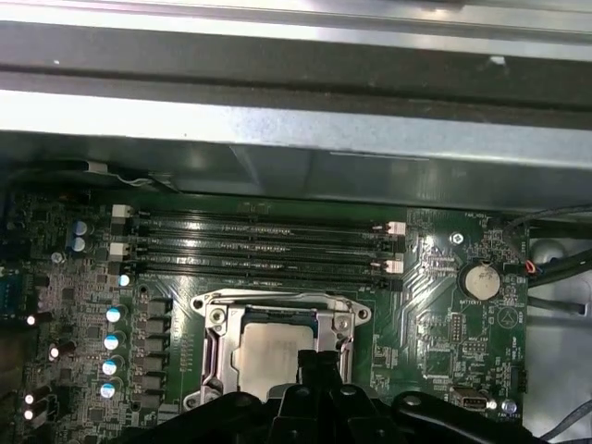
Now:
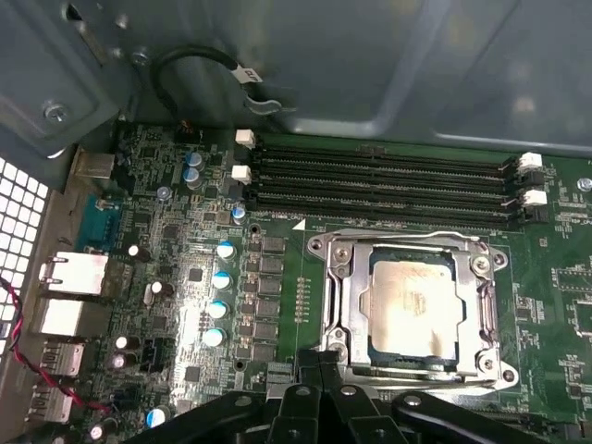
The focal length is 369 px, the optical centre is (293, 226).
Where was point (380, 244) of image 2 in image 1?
[253, 306]
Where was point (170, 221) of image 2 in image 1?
[67, 283]
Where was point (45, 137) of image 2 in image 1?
out of view
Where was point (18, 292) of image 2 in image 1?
out of view
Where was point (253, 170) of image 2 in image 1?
[134, 242]
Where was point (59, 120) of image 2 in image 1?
out of view
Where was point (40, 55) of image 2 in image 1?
out of view
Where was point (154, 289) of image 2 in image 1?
[53, 354]
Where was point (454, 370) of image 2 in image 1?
hidden
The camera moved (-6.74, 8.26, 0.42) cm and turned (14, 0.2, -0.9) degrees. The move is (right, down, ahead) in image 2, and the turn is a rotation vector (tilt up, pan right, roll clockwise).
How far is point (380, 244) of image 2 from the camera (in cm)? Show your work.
Match in image 1: (253, 306)
Lens distortion: small
With the camera's turn undone = (253, 306) rotated by (-14, -0.2, 0.9) degrees = (246, 407)
Disparity in y = 407 − 244 = 163 px
Pixels from centre = 407 − 226 = 181 px
Depth = (focal length × move down − pixels from centre × move ahead) / disparity = (369 × 8.26 − 181 × 0.42) / 163 = (3047.94 − 76.02) / 163 = 2971.92 / 163 = 18.2 cm
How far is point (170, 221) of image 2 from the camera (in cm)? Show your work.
Match in image 1: (67, 283)
Lens distortion: small
With the camera's turn undone = (67, 283) rotated by (-14, -0.2, 0.9) degrees = (47, 377)
Disparity in y = 377 − 221 = 156 px
Pixels from centre = 377 − 226 = 151 px
Depth = (focal length × move down − pixels from centre × move ahead) / disparity = (369 × 8.26 − 151 × 0.42) / 156 = (3047.94 − 63.42) / 156 = 2984.52 / 156 = 19.1 cm
